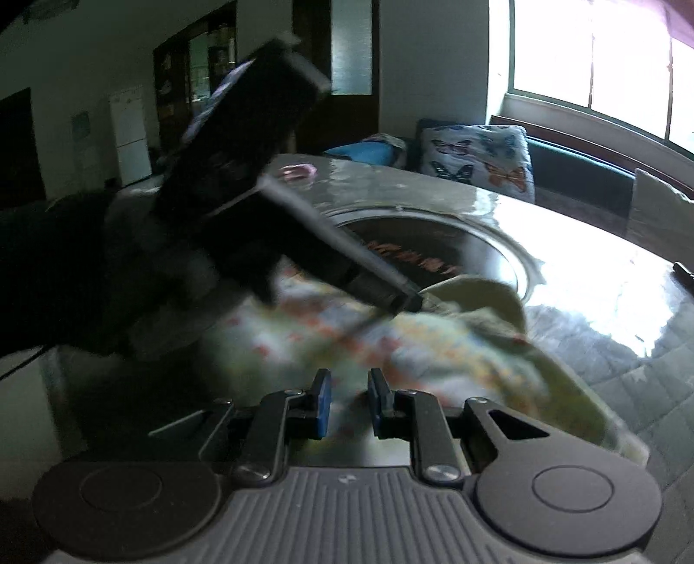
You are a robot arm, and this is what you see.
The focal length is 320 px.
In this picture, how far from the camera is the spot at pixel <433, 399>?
0.1 m.
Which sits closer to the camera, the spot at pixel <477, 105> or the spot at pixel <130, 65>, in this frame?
The spot at pixel <477, 105>.
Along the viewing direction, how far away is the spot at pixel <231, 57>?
2.7 m.
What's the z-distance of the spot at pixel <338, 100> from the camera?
2.4 m.
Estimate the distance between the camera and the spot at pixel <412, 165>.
1.7 m.
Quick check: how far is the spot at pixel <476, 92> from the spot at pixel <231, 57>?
2.8 m.
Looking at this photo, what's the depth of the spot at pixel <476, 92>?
1.6 m.
